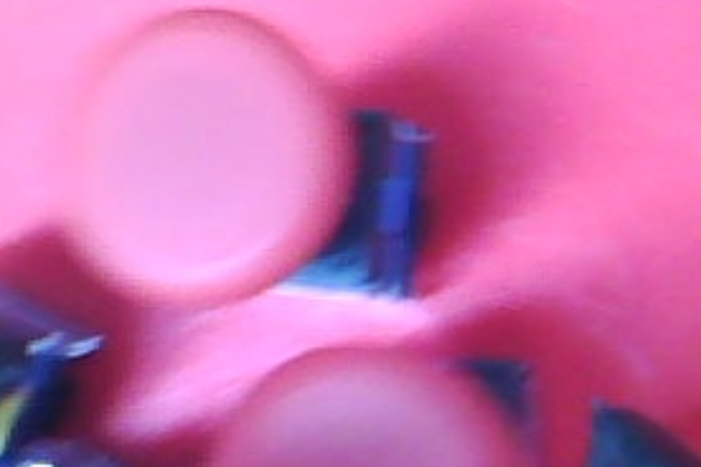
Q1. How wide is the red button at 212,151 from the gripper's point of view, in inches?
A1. 1.4in

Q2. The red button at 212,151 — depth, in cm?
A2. 15.3cm

